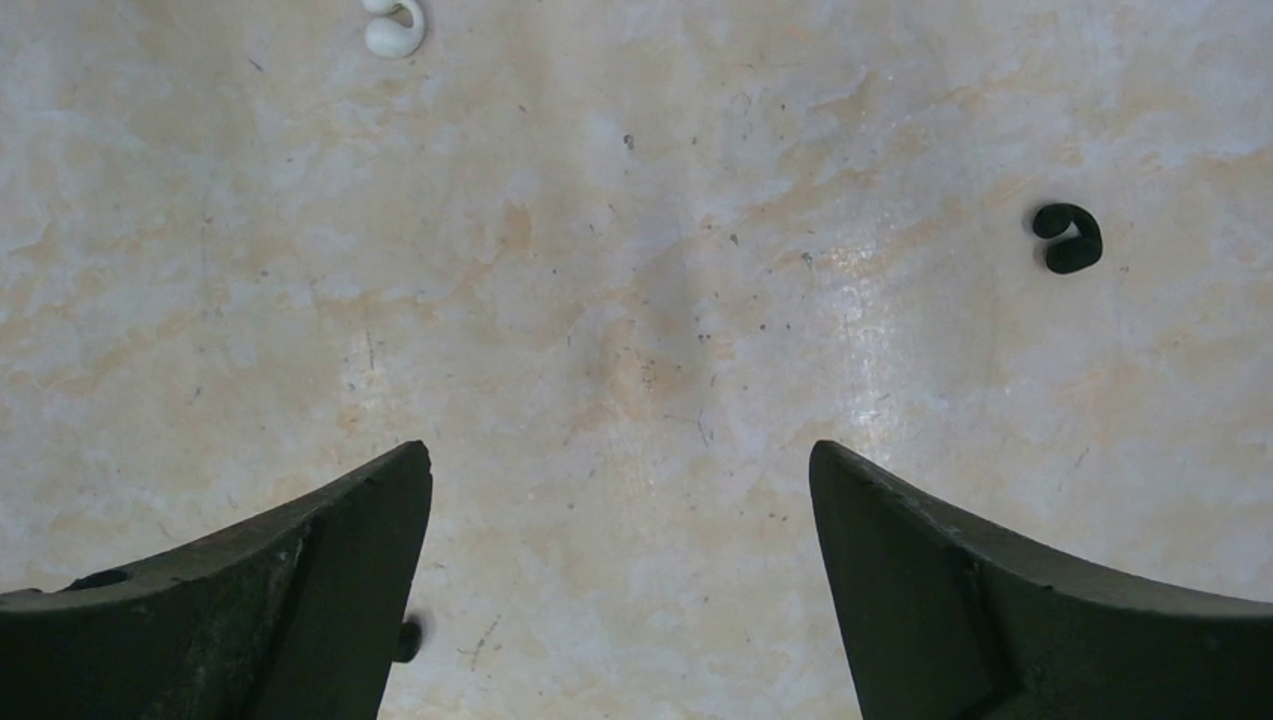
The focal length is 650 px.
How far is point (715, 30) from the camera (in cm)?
24.7
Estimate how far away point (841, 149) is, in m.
0.250
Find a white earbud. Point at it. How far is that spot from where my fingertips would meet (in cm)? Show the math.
Where the fingertips would meet: at (619, 454), depth ≈ 14.9 cm
White earbud: at (395, 41), depth ≈ 24.7 cm
Ahead = object depth − fingertip depth = 24.7 − 14.9 = 9.8 cm
Right of the fingertips ≈ -8.9 cm
Down from the fingertips ≈ -14.4 cm
Straight-line distance = √(ahead² + right² + down²) = √(9.8² + (-8.9)² + (-14.4)²) = 19.6 cm
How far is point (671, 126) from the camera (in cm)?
25.4
